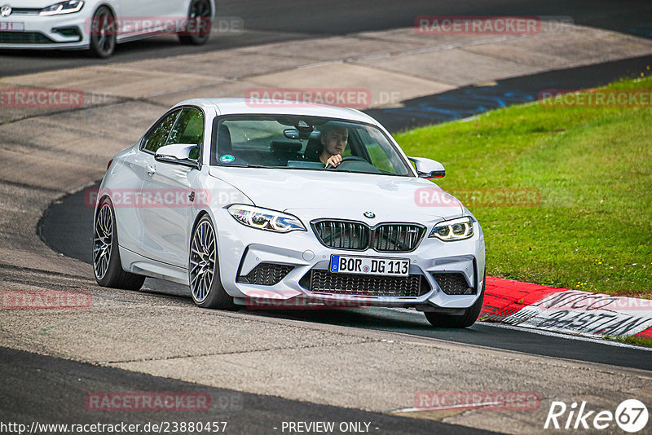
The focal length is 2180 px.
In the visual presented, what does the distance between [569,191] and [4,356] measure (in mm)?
17422

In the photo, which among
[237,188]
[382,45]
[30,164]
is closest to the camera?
[237,188]

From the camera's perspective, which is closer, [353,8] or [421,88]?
[421,88]

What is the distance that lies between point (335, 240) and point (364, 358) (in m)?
2.76

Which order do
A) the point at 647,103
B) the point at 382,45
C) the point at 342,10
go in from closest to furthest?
the point at 647,103 → the point at 382,45 → the point at 342,10

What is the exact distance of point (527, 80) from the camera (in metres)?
48.8

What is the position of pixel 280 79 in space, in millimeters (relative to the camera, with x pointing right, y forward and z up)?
(-912, 44031, 2785)

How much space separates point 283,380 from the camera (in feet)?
39.0

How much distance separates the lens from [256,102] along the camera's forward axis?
63.7 ft

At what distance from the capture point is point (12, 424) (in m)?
10.1

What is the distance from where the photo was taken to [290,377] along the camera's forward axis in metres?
12.0

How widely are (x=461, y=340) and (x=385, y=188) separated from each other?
5.24ft

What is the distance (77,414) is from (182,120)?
890 centimetres

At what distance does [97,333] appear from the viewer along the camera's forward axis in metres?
13.4

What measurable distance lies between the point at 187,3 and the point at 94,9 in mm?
6443

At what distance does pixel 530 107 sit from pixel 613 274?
21.3 m

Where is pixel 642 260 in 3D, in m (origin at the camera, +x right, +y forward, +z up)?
(3.23, 22.28, -0.44)

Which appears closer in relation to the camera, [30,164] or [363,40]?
[30,164]

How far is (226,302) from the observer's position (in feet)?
52.2

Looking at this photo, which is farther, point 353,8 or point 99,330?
point 353,8

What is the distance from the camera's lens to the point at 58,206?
28406 mm

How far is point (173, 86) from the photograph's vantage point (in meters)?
42.3

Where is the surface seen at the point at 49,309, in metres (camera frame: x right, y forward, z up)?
(-1.85, 14.61, -0.62)
